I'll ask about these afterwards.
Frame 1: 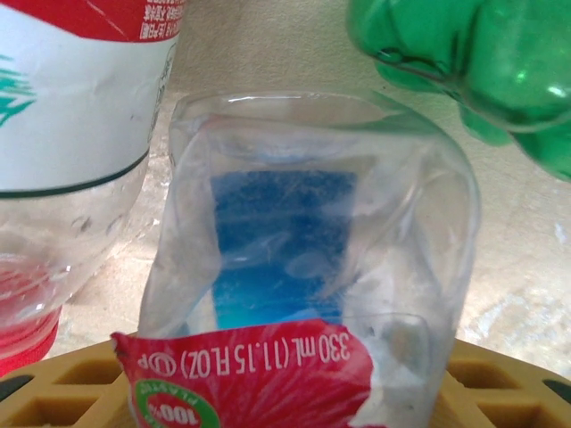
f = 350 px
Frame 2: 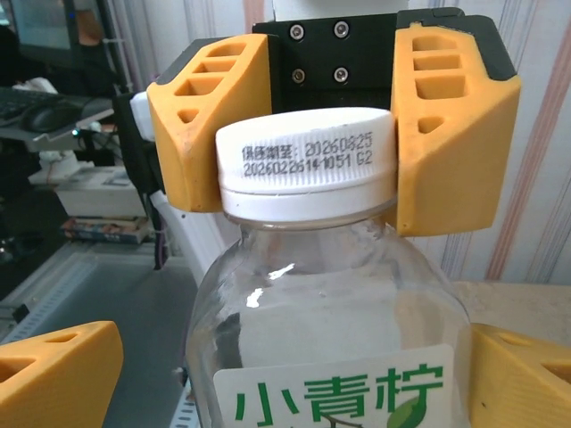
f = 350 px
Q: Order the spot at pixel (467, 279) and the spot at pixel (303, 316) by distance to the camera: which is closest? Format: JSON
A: {"value": "spot at pixel (303, 316)"}
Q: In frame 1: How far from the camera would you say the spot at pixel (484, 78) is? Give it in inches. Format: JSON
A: {"value_in": 2.0}
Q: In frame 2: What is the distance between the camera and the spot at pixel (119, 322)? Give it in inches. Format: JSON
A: {"value_in": 27.1}
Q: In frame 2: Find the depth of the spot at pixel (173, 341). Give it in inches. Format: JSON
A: {"value_in": 25.4}
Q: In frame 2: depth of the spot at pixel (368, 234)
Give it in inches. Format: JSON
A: {"value_in": 2.9}
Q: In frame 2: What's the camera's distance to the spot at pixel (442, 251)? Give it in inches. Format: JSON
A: {"value_in": 31.1}
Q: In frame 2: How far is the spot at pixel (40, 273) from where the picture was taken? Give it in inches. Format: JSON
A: {"value_in": 32.6}
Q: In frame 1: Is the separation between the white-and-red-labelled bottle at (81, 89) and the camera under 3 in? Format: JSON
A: {"value": true}
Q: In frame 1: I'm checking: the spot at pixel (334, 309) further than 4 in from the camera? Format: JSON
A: {"value": false}
